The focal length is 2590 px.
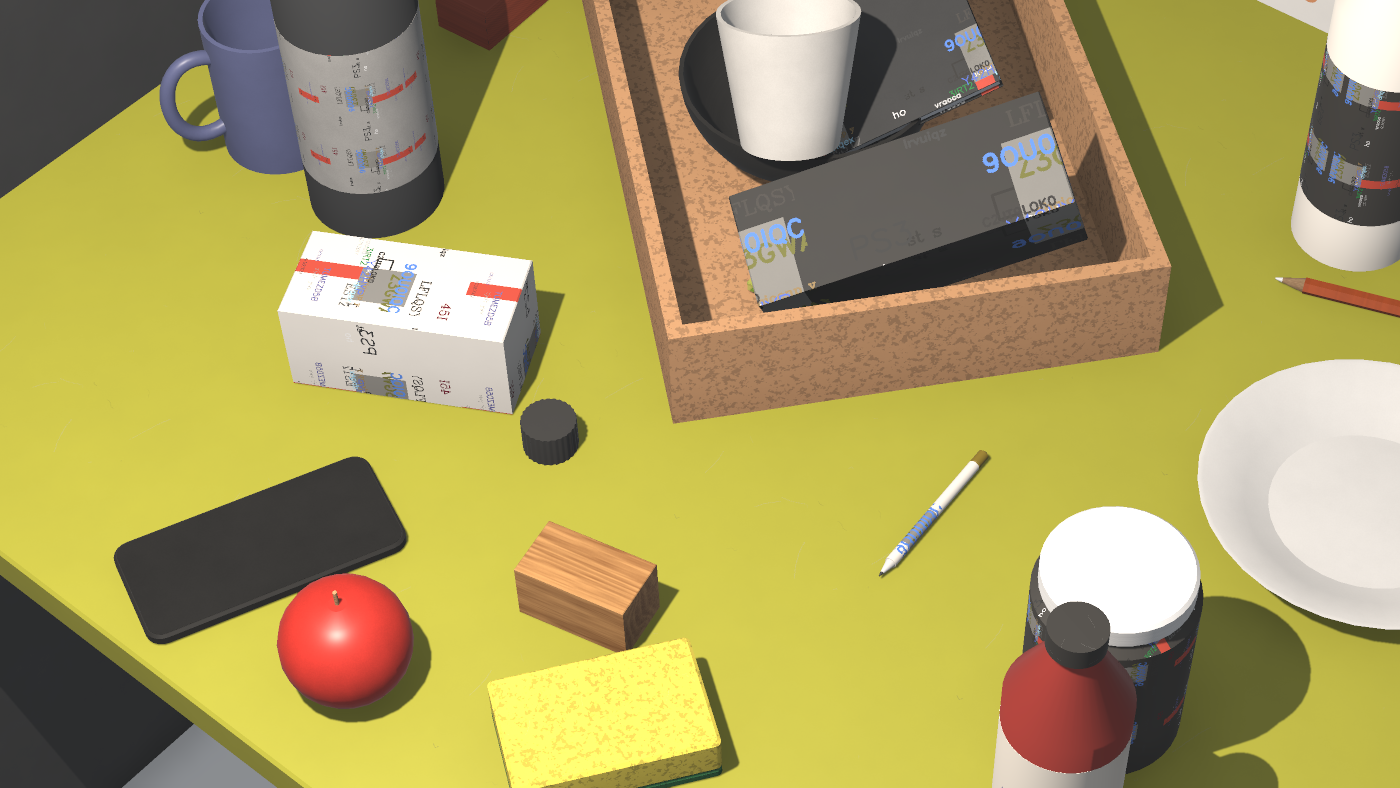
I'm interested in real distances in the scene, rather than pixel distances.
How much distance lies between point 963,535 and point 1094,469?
9.3 centimetres

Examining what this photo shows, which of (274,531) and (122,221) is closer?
(274,531)

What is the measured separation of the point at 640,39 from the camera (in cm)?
177.8

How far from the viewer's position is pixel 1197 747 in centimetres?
139.0

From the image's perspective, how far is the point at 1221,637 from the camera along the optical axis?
1.437m

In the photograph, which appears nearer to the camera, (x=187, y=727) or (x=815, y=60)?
(x=815, y=60)

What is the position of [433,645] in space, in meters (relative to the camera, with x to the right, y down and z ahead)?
(-0.149, 0.141, 1.449)

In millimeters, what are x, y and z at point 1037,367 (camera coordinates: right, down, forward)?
(205, -16, 1570)

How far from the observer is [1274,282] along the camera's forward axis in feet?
5.294

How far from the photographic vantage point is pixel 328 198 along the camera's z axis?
1.646m

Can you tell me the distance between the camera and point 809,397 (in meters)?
1.555

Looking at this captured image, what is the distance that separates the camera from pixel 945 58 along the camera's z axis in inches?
63.99

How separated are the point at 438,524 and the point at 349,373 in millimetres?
121

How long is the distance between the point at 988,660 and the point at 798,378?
0.708ft

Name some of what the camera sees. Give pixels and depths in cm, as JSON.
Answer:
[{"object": "pen", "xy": [934, 511], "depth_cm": 149.3}, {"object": "box", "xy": [912, 211], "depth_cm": 151.8}]

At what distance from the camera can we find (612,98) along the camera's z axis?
165.6 centimetres

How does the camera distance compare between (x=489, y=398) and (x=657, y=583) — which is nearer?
(x=657, y=583)

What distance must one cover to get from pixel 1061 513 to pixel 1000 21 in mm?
430
